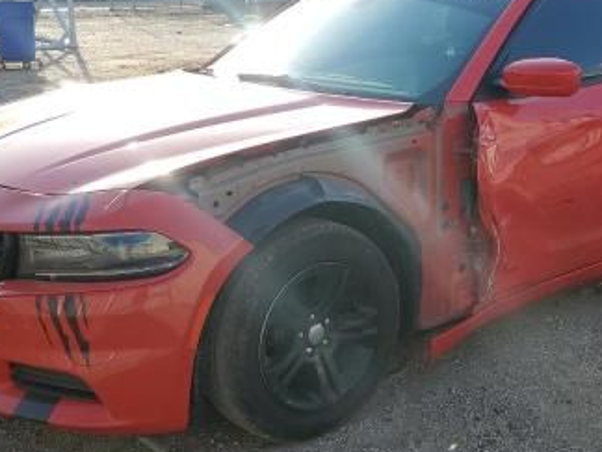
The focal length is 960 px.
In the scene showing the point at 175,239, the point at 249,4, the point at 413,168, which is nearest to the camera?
the point at 175,239

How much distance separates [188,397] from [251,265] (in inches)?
18.2

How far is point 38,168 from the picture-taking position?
125 inches

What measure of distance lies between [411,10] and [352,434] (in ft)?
6.10

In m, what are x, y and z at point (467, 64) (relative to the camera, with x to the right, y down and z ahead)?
(0.65, -0.63, 3.73)

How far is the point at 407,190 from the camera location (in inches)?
137

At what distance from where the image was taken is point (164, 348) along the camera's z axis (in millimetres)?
2938

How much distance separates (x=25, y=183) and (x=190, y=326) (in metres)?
0.71

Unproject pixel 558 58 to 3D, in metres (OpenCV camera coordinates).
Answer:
(1.04, -0.67, 3.85)

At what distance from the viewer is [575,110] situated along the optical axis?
392 cm

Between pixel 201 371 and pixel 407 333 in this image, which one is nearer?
pixel 201 371

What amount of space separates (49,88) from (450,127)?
9271 mm

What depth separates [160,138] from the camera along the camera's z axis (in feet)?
10.8

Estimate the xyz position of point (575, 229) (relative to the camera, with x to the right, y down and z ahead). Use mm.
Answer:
(1160, 16, 4034)

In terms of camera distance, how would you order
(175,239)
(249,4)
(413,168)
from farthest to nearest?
(249,4) → (413,168) → (175,239)

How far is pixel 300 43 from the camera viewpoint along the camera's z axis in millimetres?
4351

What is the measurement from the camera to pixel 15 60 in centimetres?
1385

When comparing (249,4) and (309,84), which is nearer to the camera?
(309,84)

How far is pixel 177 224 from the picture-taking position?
293 cm

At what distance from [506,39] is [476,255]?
874 mm

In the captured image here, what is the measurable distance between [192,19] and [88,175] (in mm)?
21679

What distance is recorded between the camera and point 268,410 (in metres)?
3.20

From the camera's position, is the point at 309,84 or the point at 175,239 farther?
the point at 309,84
